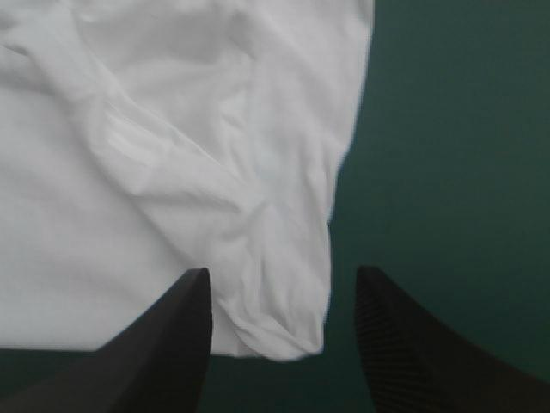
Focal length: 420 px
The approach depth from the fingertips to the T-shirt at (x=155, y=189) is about 14.0 centimeters.
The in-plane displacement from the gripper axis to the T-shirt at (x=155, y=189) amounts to 7.4 centimeters to the left and 2.1 centimeters down.
